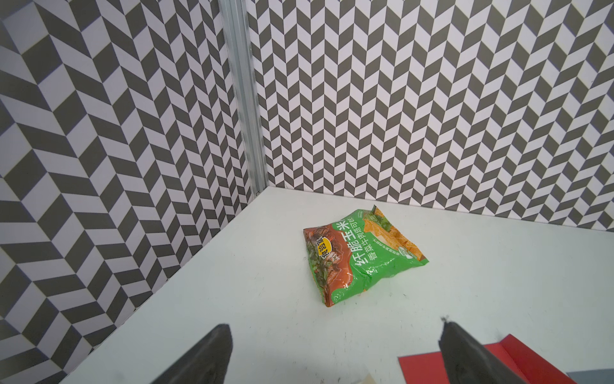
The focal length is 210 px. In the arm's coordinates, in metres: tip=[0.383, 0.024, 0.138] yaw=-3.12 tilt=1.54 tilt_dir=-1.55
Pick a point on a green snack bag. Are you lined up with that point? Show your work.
Green snack bag: at (359, 251)
Going straight down, the gripper lands: below the image
Gap right in the image ~ 0.047 m
Gap up in the image ~ 0.157 m
Image right, in the arm's axes = (cos(yaw), sin(yaw)) = (cos(-3.12), sin(-3.12)) = (-1.000, -0.022)
Image up, in the arm's axes = (-sin(yaw), cos(yaw)) = (0.022, -1.000)
Move = gap right * image right + gap up * image up = 0.047 * (-1.000, -0.022) + 0.157 * (0.022, -1.000) = (-0.044, -0.158) m
Target = tip + move = (0.383, 0.024) + (-0.044, -0.158) = (0.339, -0.134) m
Distance to move = sqrt((-0.044)**2 + (-0.158)**2) = 0.164 m
Lined up (within 0.02 m)? 0.164 >= 0.02, so no
